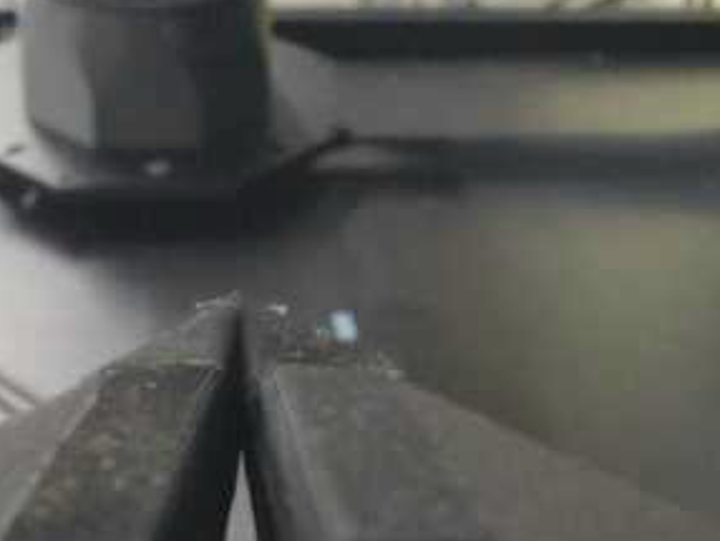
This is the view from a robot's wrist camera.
Query: Hey, which is nearer the camera, point x=441, y=139 or point x=668, y=429? Answer in a sentence.
Result: The nearer to the camera, of point x=441, y=139 and point x=668, y=429, is point x=668, y=429.
Query: Hey, which is nearer the camera, point x=310, y=200 or point x=44, y=345? Answer in a sentence.
Result: The nearer to the camera, of point x=310, y=200 and point x=44, y=345, is point x=44, y=345.
Query: Estimate depth: point x=182, y=13. Give it in millimeters. Answer in a sentence.
Result: The range from the camera to point x=182, y=13 is 638 millimeters.
